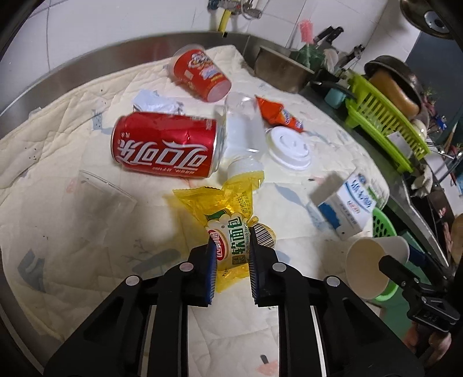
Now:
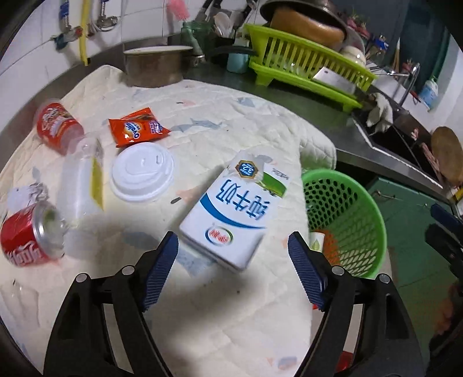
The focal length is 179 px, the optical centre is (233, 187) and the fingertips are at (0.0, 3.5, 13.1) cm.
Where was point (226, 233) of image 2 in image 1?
[356, 207]
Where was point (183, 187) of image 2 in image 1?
[314, 174]
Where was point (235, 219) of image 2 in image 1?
[359, 203]
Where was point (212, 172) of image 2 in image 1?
[329, 173]
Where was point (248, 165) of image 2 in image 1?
[362, 177]
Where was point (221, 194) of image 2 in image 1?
[352, 186]
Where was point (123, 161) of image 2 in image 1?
[278, 134]
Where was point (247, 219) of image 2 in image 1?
[363, 205]
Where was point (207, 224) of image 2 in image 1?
[349, 199]
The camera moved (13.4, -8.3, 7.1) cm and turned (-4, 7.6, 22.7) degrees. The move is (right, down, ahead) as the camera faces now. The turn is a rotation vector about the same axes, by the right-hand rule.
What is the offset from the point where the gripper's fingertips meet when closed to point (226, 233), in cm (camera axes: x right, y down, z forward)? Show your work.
Match in image 1: (356, 207)
Lens distortion: too large to triangulate
Depth by eye: about 13.9 cm
Right of the camera = (x - centre x) * depth / focal length = (226 - 233) * 13.9 / 179 = -0.5 cm
Down from the camera = (y - centre y) * depth / focal length = (233 - 187) * 13.9 / 179 = 3.6 cm
From the fingertips = (right, down, depth) - fingertips = (-0.5, 3.6, 13.9) - (0.0, 3.5, 13.1) = (-0.5, 0.1, 0.8) cm
Would the fingertips close on that exact spot? maybe
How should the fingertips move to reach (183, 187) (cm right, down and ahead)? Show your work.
Match in image 1: (314, 174)
Lens distortion: too large to triangulate
Depth by eye: about 20.6 cm
Right of the camera = (x - centre x) * depth / focal length = (183 - 233) * 20.6 / 179 = -5.8 cm
Down from the camera = (y - centre y) * depth / focal length = (187 - 187) * 20.6 / 179 = 0.0 cm
From the fingertips = (right, down, depth) - fingertips = (-5.8, 0.0, 20.6) - (0.0, 3.5, 13.1) = (-5.8, -3.5, 7.5) cm
Would the fingertips close on that exact spot? no
